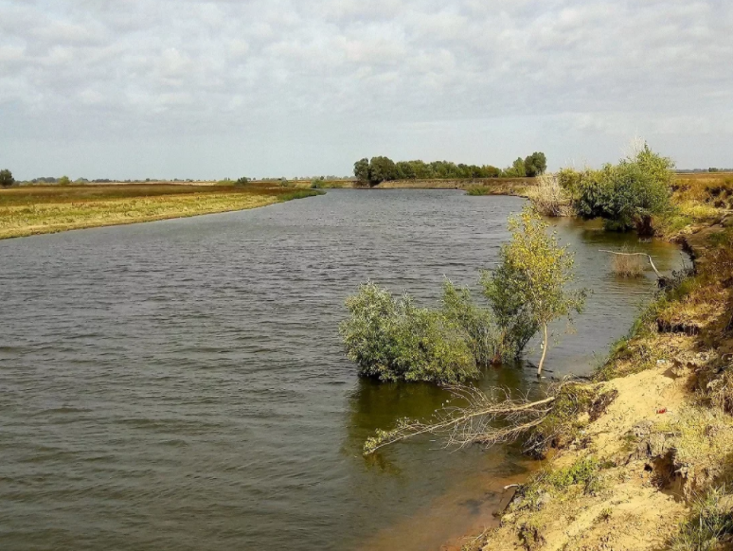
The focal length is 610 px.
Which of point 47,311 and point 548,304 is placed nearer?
point 548,304

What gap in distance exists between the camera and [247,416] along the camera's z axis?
623 inches

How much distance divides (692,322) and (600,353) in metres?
5.06

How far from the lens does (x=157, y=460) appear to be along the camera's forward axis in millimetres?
13555

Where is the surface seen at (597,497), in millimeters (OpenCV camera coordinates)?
(3367, 3242, 8953)

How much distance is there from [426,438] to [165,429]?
6.40 m

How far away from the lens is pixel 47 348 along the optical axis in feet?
70.9

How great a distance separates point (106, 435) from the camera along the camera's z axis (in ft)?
48.4

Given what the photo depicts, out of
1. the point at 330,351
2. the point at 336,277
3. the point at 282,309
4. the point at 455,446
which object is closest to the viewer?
the point at 455,446

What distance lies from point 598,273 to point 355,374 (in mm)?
20720

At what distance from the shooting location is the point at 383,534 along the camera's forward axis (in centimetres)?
1059

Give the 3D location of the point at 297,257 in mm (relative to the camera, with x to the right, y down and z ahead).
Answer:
(-4912, -1254, 43875)

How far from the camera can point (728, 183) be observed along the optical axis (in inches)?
2084

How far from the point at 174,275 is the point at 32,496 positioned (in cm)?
2504

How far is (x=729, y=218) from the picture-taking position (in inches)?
1339

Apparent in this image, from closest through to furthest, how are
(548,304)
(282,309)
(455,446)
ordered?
1. (455,446)
2. (548,304)
3. (282,309)

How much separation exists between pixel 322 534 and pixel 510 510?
329 cm

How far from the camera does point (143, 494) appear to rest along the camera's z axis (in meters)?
12.2

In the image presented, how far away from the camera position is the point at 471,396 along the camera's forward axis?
664 inches

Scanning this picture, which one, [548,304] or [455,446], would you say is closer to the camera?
[455,446]

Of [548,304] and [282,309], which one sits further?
[282,309]

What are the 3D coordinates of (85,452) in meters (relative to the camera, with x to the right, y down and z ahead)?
(-6.38, 4.01, 13.93)

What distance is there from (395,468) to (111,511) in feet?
18.5
